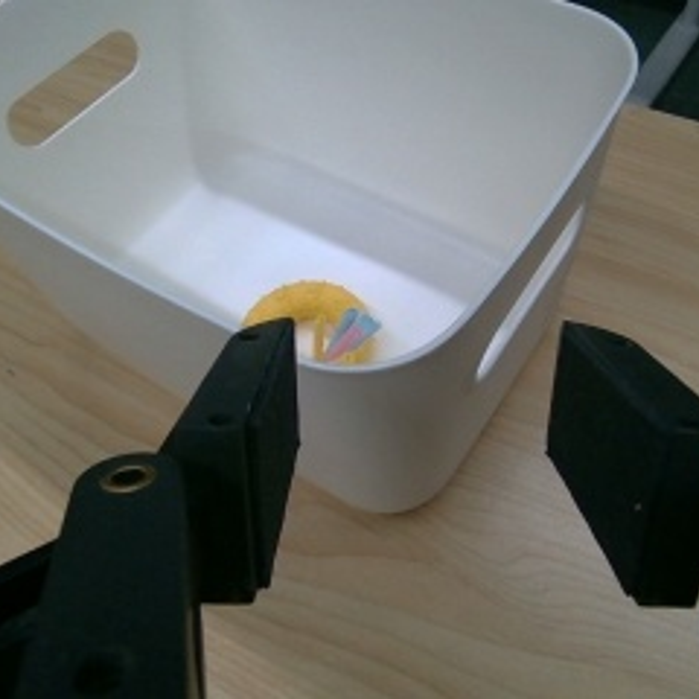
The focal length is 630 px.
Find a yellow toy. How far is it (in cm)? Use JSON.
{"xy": [316, 318], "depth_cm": 32.6}
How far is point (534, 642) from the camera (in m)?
0.256
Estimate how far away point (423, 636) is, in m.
0.261
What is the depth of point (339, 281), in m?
0.358
